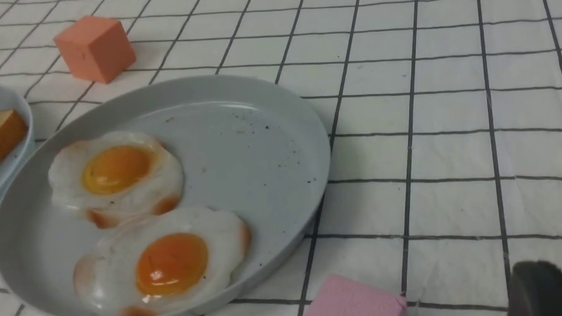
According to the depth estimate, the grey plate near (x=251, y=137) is 362 millimeters from the camera.
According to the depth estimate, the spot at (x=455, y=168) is 307 millimeters from the camera.
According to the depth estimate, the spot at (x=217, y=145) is 363 millimeters from the camera.
